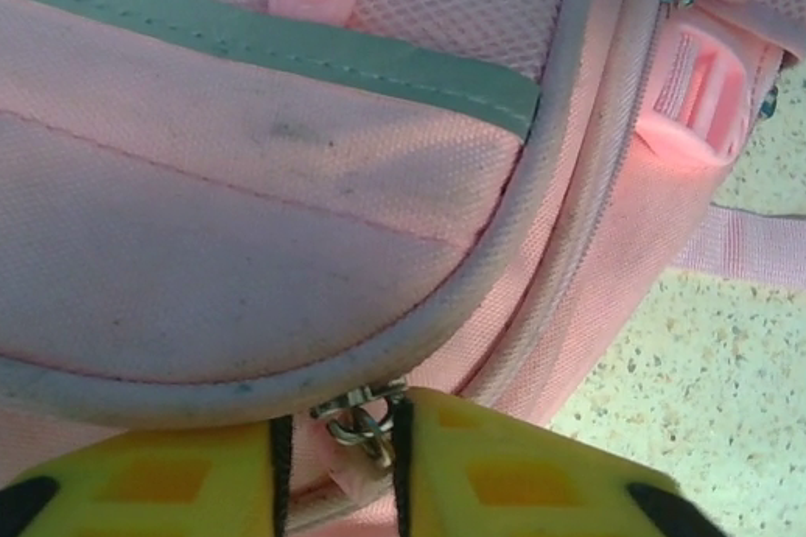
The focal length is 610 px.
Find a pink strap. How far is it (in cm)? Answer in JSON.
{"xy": [783, 251], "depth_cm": 21.8}
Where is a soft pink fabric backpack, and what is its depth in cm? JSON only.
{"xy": [136, 200], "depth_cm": 7.6}
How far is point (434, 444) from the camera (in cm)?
7.0
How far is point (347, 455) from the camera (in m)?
0.087
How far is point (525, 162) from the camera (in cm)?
8.2
